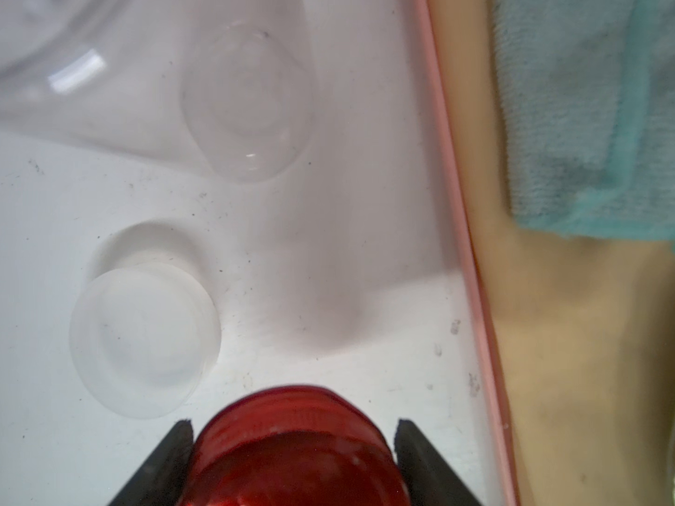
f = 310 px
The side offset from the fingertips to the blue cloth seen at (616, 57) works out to 3.7 inches right.
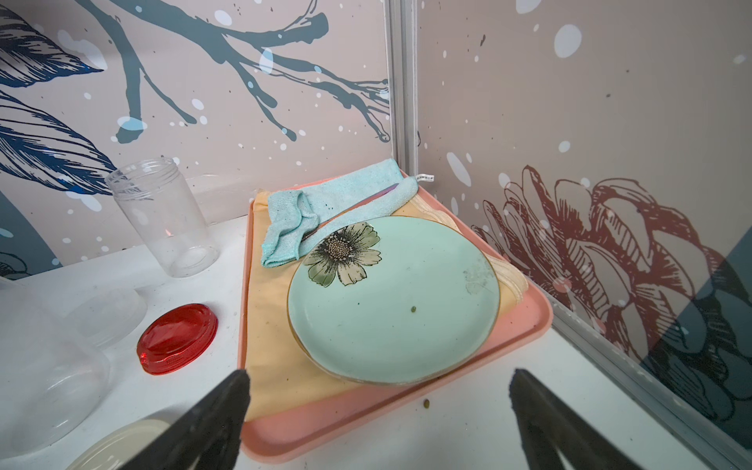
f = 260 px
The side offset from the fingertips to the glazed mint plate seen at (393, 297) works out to 0.5 inches right.
